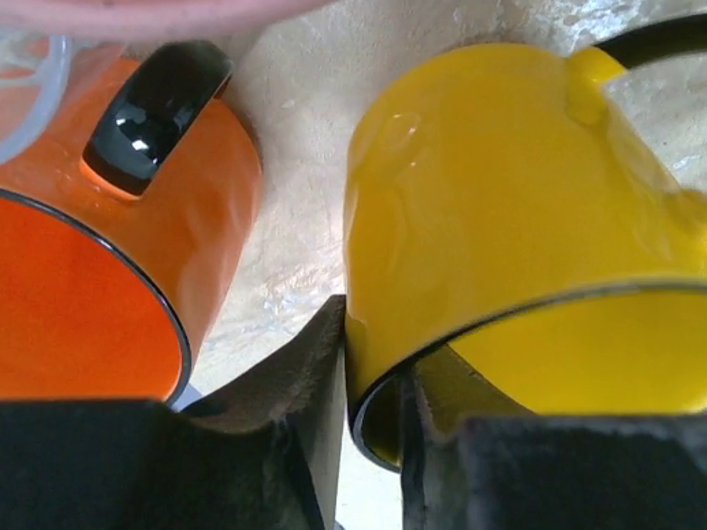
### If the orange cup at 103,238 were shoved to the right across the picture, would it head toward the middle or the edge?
The middle.

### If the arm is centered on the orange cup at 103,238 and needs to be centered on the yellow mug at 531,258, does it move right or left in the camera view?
Right.

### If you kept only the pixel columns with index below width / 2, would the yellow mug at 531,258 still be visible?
No.

